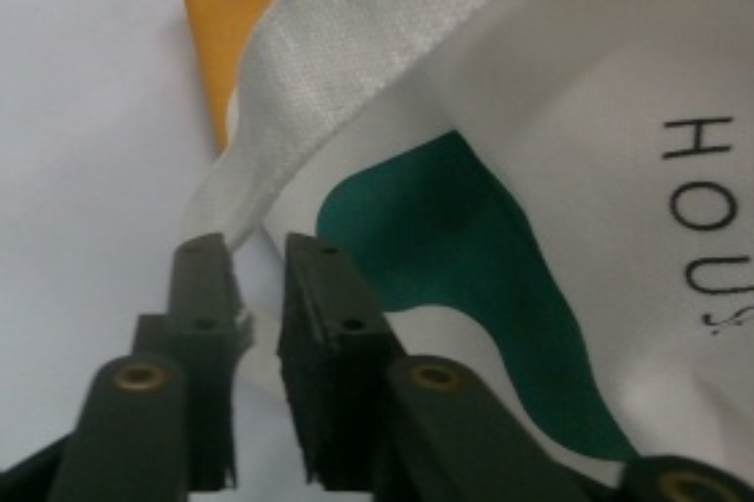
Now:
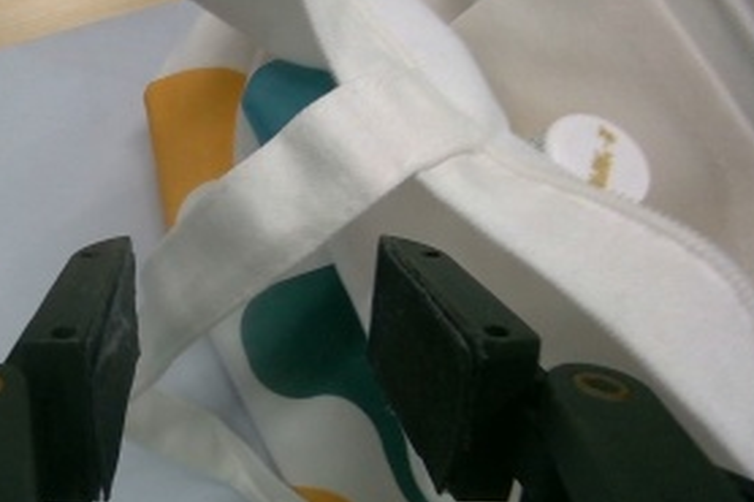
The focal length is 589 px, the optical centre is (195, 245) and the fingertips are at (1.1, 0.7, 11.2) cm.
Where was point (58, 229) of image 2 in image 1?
[83, 136]
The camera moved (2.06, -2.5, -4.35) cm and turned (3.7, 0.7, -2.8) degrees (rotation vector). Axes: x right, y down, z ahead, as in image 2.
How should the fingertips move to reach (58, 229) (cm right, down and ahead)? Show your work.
In image 1: (83, 136)
Lens distortion: small
With the camera's turn undone = (83, 136) rotated by (-3.7, -0.7, 2.8) degrees = (81, 169)
Disparity in y = 169 - 229 = -60 px
Pixels from centre = 169 - 245 = -76 px
Depth = (focal length * move down - pixels from centre * move ahead) / disparity = (589 * (-2.5) - (-76) * (-4.35)) / (-60) = (-1472.5 - 330.6) / (-60) = -1803.1 / (-60) = 30.1 cm
Right of the camera = (x - centre x) * depth / focal length = (58 - 195) * 30.1 / 589 = -7.0 cm
Down from the camera = (y - centre y) * depth / focal length = (229 - 245) * 30.1 / 589 = -0.8 cm
Offset = (right, down, depth) - fingertips = (-7.0, -0.8, 30.1) - (1.1, 0.7, 11.2) = (-8.1, -1.5, 18.9) cm
Would closing now pinch that exact spot? no
